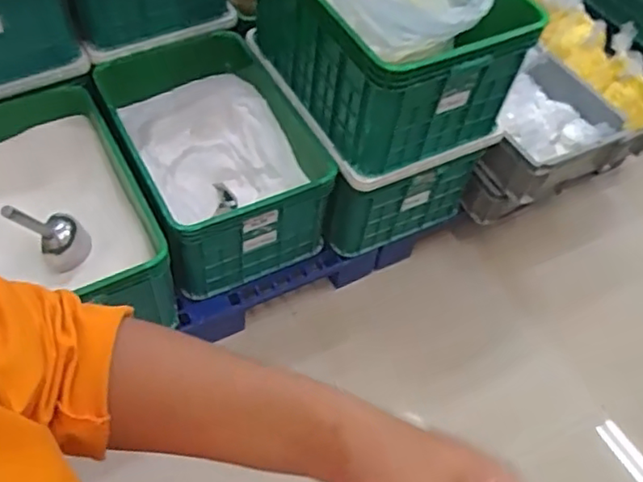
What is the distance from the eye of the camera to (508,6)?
135.7 centimetres

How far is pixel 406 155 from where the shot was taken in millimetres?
1410

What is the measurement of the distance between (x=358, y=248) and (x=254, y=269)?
30.0cm

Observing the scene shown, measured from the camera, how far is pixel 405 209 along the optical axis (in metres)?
1.64

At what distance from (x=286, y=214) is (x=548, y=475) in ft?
3.14

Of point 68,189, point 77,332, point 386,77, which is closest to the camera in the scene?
point 77,332

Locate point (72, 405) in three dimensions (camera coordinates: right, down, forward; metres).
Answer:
(-0.159, 0.105, 0.364)

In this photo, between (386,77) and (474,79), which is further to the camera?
(474,79)

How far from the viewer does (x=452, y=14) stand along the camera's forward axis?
1.25 metres

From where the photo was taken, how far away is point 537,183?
1.61 m

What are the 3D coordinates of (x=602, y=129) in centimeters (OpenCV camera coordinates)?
(73.4, -29.1, 165.0)

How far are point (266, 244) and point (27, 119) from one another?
0.72m

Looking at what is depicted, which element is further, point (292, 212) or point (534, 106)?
point (534, 106)

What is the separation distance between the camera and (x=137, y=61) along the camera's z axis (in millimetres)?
1658

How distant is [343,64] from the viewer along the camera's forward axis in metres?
1.30

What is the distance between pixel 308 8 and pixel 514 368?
1.12 metres

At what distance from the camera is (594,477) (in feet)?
5.09

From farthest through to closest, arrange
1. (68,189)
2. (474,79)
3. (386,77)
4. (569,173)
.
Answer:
(569,173) > (68,189) > (474,79) > (386,77)

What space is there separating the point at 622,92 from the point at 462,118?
768 millimetres

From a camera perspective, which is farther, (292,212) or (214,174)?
(214,174)

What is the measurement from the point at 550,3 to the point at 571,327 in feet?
3.44

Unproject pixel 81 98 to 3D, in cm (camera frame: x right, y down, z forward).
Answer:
(-61.6, -36.3, 150.7)

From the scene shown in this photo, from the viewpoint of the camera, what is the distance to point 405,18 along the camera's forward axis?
1.25 meters
